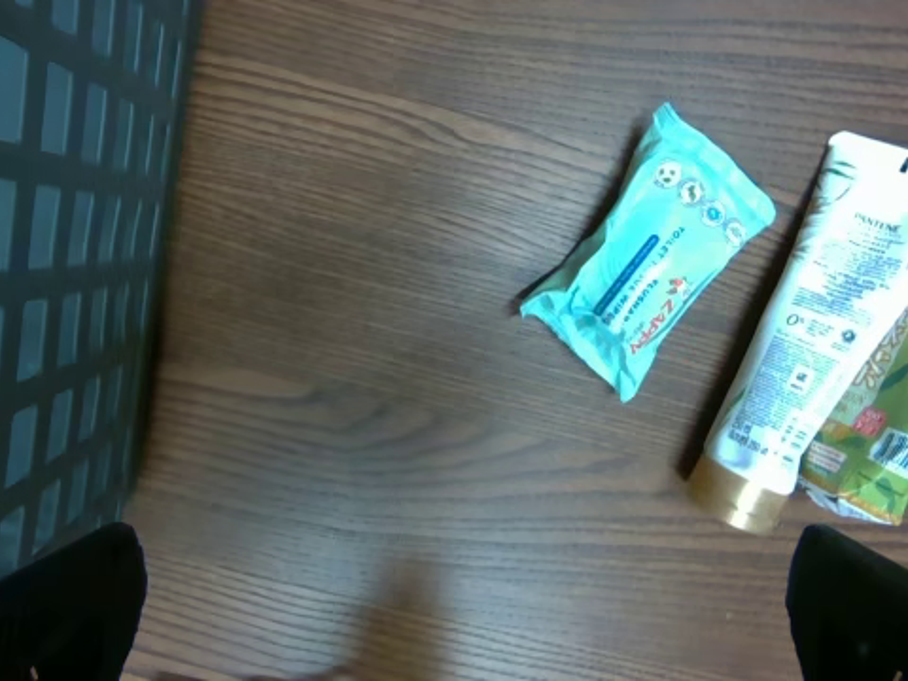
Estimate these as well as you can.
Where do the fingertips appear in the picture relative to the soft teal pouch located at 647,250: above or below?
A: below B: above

A: below

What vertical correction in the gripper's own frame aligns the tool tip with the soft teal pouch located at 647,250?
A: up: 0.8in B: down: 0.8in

B: down: 0.8in

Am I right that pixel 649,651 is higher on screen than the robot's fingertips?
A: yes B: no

B: no

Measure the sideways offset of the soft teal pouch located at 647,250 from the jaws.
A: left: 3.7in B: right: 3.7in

B: right: 3.7in

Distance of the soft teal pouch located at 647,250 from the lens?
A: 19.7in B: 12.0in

B: 12.0in

